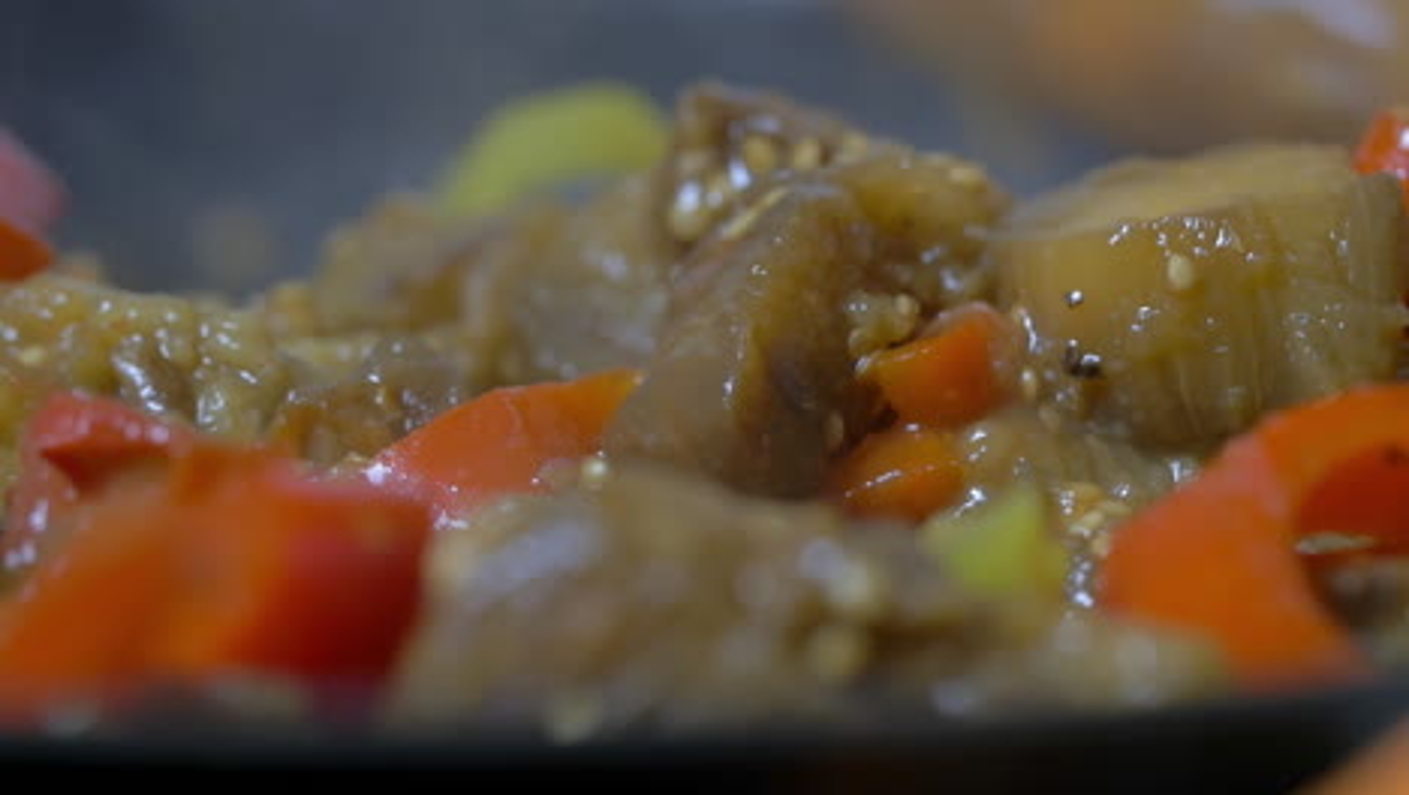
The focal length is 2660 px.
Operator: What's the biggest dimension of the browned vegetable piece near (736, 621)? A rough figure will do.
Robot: 5 cm
